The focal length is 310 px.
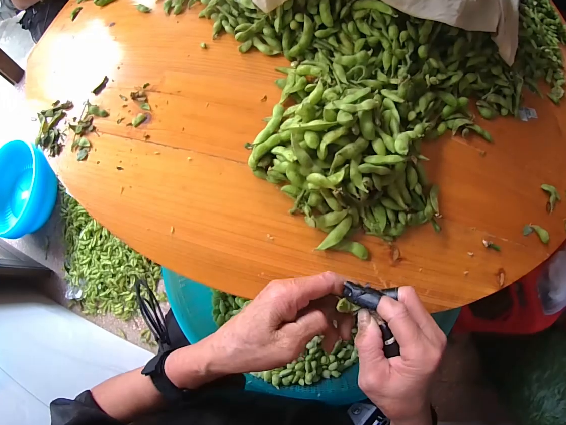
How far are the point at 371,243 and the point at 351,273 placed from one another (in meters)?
0.04

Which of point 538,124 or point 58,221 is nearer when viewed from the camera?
point 538,124

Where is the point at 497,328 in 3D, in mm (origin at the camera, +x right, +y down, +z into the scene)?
(751, 397, 826)

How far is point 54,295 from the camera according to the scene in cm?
97.4

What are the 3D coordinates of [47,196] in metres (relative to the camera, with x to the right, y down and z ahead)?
(-0.901, -0.062, 0.932)

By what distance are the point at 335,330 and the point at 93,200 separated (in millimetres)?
307

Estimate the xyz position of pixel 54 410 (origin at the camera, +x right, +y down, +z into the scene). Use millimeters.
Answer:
(-236, 208, 205)

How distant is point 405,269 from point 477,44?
314 mm

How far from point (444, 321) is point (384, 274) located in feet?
0.47

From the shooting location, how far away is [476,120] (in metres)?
0.34

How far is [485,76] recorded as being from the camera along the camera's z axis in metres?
0.33

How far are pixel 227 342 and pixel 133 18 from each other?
0.48 meters

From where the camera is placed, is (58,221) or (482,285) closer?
(482,285)

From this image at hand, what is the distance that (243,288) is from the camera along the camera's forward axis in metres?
0.30

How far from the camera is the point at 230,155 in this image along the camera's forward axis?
33.0cm

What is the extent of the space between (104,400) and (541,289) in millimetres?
957

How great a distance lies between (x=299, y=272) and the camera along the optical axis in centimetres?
31.2

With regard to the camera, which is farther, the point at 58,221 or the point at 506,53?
the point at 58,221

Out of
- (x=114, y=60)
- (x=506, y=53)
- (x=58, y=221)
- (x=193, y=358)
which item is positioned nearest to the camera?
(x=193, y=358)

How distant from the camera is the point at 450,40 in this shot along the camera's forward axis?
32.5 cm

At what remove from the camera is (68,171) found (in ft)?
1.06

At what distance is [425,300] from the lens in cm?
30.9

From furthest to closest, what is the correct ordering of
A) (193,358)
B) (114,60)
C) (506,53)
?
1. (114,60)
2. (506,53)
3. (193,358)
